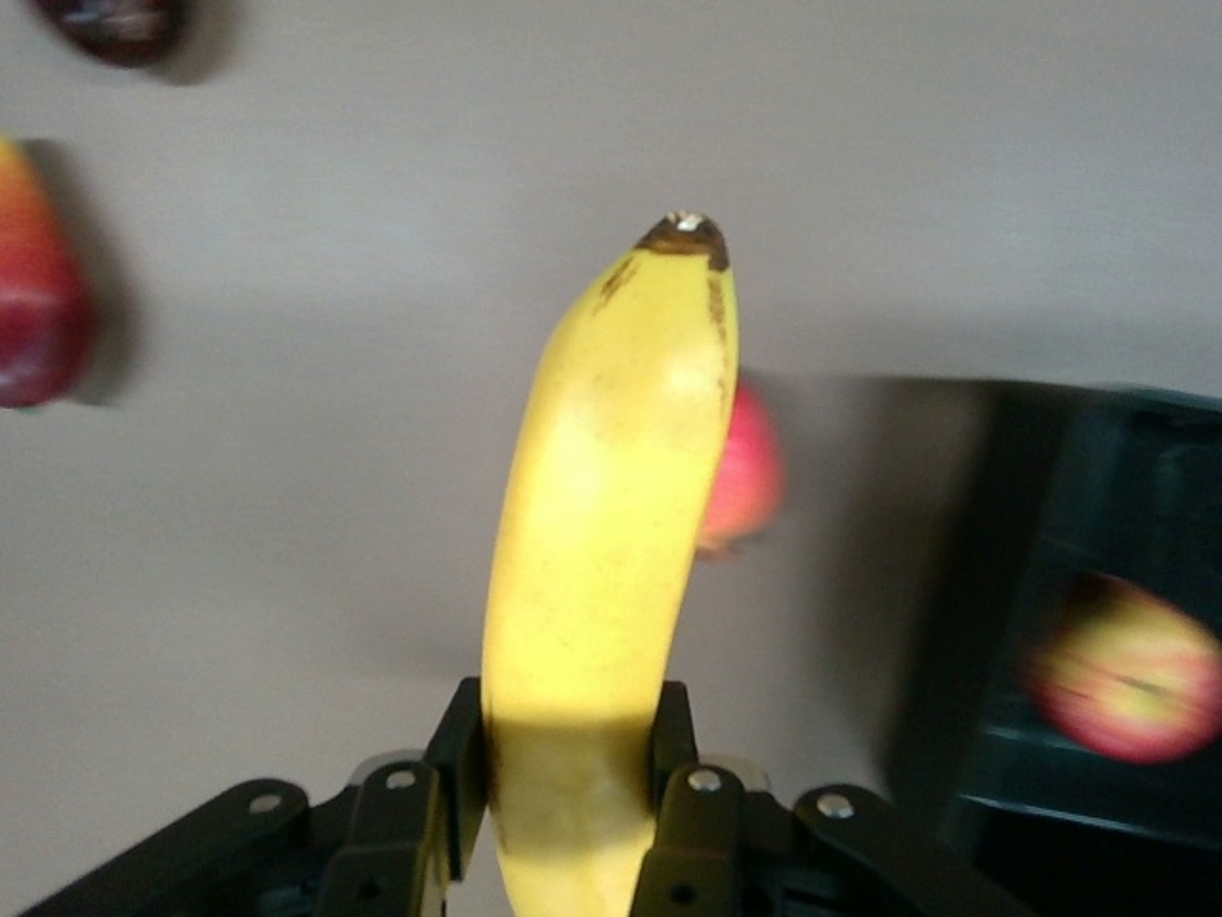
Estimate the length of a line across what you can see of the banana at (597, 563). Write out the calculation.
True size ≈ 3.5 cm
Endpoints: (497, 545), (685, 579)
Size in the image = √((685 - 497)² + (579 - 545)²) = 191 px
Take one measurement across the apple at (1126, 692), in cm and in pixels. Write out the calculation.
True size ≈ 7.0 cm
Endpoints: (1092, 749), (1179, 608)
Size in the image = √((1179 - 1092)² + (749 - 608)²) = 166 px
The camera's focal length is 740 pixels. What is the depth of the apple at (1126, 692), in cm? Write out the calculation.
Depth = focal length × true size / size in the image = 740 × 7.0 / 166 = 31.2 cm
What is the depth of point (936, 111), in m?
0.314
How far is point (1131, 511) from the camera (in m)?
0.350
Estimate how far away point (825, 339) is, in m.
0.340
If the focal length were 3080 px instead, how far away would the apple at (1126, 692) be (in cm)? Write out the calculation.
Depth = focal length × true size / size in the image = 3080 × 7.0 / 166 = 129.9 cm
